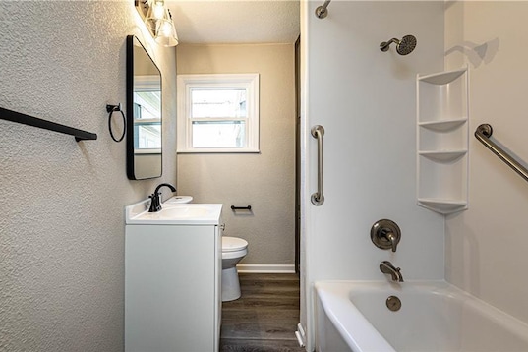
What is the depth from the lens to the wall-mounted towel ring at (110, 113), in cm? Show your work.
Edge pixels: (114, 104), (119, 142)
True span across the line of sight ≈ 17.4 cm
Span in pixels = √((119 - 114)² + (142 - 104)²) = 38 px
Focal length ≈ 250 px
Depth = focal length · true span / span in pixels = 250 · 17.4 / 38 = 114.5 cm
